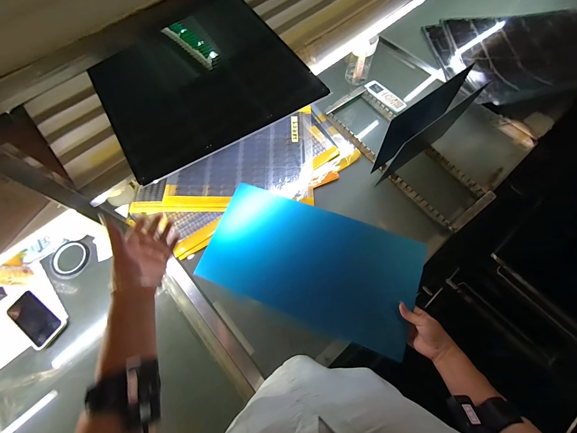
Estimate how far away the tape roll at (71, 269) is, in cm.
71.4
